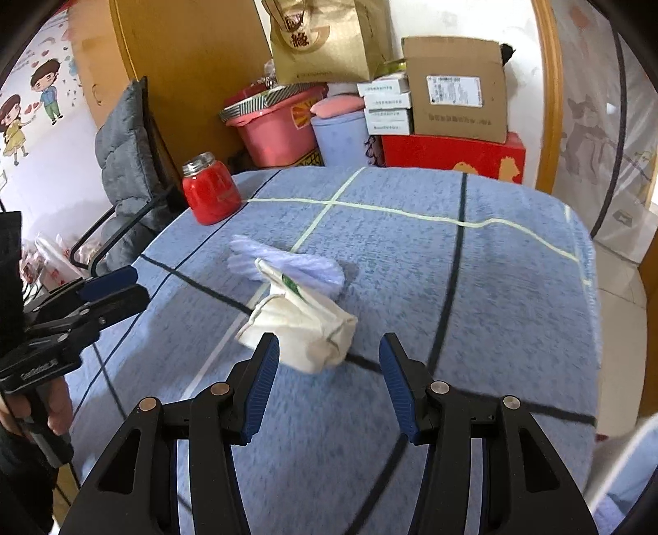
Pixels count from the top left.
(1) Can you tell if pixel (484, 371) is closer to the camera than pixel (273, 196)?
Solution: Yes.
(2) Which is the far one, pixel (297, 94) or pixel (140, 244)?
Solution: Pixel (297, 94).
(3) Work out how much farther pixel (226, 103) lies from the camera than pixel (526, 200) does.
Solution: Around 411 millimeters.
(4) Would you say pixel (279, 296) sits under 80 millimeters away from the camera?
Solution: No.
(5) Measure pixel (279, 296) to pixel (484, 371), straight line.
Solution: Around 151 millimeters.
